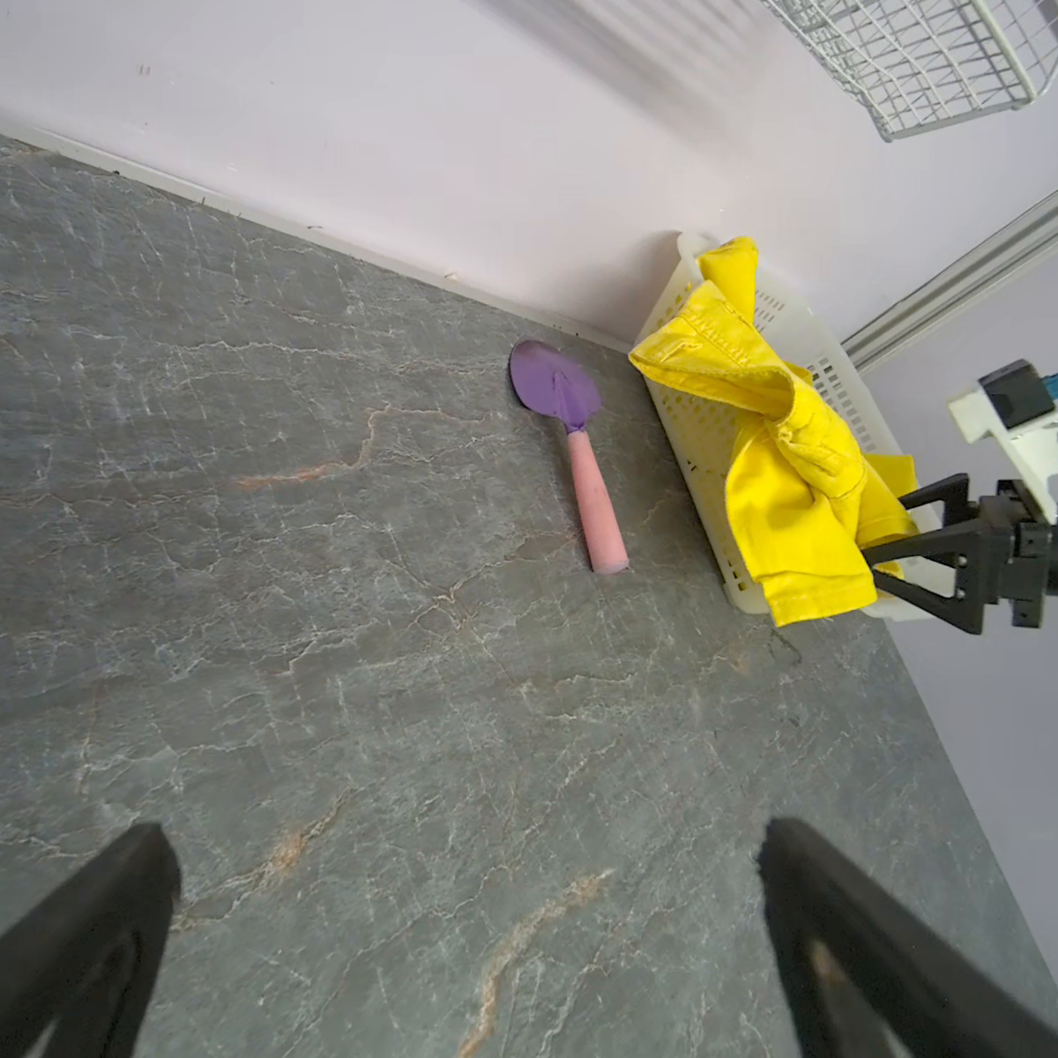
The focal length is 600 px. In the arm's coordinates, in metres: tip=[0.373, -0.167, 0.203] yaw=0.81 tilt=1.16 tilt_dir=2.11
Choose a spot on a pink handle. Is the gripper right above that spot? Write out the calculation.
Pink handle: pixel (607, 553)
Going straight down, the gripper lands at: (195, 922)
Offset right in the picture ≈ 0.224 m
Offset up in the picture ≈ 0.212 m
Picture right, in the arm's axes = (cos(yaw), sin(yaw)) = (cos(0.81), sin(0.81)) = (0.689, 0.724)
Picture up, in the arm's axes = (-sin(yaw), cos(yaw)) = (-0.724, 0.689)
Move = offset right × picture right + offset up × picture up = 0.224 × (0.689, 0.724) + 0.212 × (-0.724, 0.689) = (0.001, 0.308) m
Target = tip + move = (0.373, -0.167) + (0.001, 0.308) = (0.374, 0.141) m
Distance to move = √(0.001² + 0.308²) = 0.308 m
Lined up (within 0.02 m)? 0.308 ≥ 0.02, so no
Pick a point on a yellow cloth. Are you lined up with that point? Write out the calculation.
Yellow cloth: pixel (812, 501)
Going straight down, the gripper lands at: (195, 922)
Offset right in the picture ≈ 0.309 m
Offset up in the picture ≈ 0.222 m
Picture right, in the arm's axes = (cos(yaw), sin(yaw)) = (cos(0.81), sin(0.81)) = (0.689, 0.724)
Picture up, in the arm's axes = (-sin(yaw), cos(yaw)) = (-0.724, 0.689)
Move = offset right × picture right + offset up × picture up = 0.309 × (0.689, 0.724) + 0.222 × (-0.724, 0.689) = (0.052, 0.377) m
Target = tip + move = (0.373, -0.167) + (0.052, 0.377) = (0.425, 0.210) m
Distance to move = √(0.052² + 0.377²) = 0.381 m
Lined up (within 0.02 m)? 0.381 ≥ 0.02, so no
